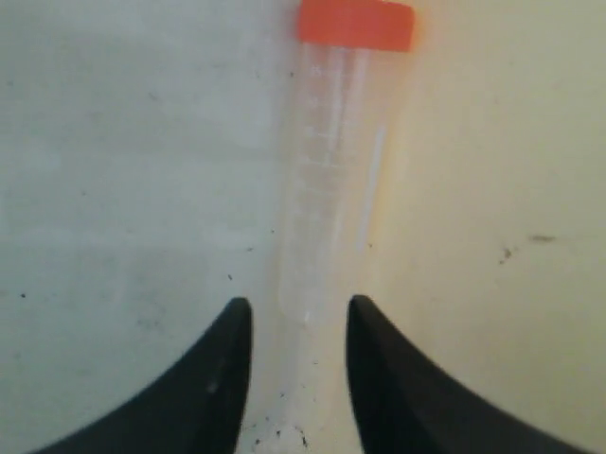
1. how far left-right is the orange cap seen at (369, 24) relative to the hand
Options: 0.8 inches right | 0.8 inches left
0.8 inches right
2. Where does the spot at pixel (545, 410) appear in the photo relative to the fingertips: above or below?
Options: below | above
below
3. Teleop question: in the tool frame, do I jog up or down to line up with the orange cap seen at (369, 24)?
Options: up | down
up
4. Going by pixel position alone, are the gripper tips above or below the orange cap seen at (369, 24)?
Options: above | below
below
